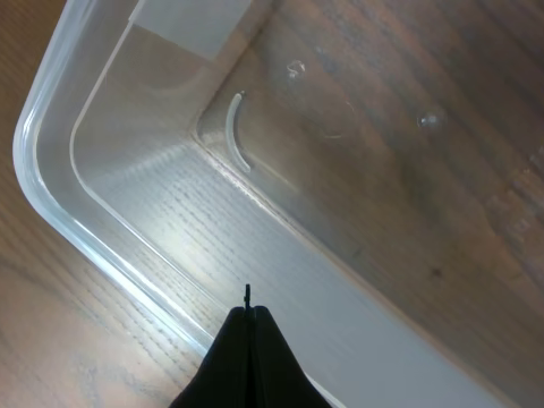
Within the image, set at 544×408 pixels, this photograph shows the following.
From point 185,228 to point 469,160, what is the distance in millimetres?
144

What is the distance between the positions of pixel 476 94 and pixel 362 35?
0.056 meters

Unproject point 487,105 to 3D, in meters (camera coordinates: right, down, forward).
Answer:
(0.093, -0.043, 0.165)

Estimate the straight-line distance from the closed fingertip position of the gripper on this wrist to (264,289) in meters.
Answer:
0.109

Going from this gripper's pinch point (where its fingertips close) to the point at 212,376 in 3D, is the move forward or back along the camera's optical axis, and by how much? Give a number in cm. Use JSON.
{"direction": "back", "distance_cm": 3.4}

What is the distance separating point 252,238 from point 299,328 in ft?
0.188

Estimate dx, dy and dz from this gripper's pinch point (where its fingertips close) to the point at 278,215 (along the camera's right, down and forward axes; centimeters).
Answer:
(1.0, -2.8, 9.7)

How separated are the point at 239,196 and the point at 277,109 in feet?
0.158

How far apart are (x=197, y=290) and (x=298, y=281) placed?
5.9cm

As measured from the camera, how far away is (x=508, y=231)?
177mm

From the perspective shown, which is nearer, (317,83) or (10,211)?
(317,83)

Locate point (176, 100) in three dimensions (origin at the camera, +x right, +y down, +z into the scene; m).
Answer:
(-0.049, -0.053, 0.184)

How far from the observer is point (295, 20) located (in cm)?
16.7

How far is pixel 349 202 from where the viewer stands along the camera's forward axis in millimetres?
184

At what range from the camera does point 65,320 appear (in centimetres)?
23.1

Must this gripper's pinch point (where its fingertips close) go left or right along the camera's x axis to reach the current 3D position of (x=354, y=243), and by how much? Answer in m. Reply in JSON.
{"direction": "right", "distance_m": 0.048}

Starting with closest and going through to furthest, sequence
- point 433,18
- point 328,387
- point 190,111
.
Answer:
point 433,18, point 190,111, point 328,387

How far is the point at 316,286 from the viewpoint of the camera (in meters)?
0.198

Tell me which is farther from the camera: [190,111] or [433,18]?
[190,111]

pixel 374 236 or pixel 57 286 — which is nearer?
pixel 374 236

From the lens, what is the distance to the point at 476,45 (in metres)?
0.160

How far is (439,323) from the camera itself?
7.57 inches

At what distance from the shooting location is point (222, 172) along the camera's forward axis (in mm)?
190

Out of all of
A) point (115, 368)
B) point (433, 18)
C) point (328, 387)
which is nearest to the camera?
point (433, 18)

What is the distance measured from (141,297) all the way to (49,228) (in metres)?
0.071

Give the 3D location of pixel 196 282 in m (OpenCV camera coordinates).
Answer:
(-0.044, 0.045, 0.208)

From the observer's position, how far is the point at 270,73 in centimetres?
17.4
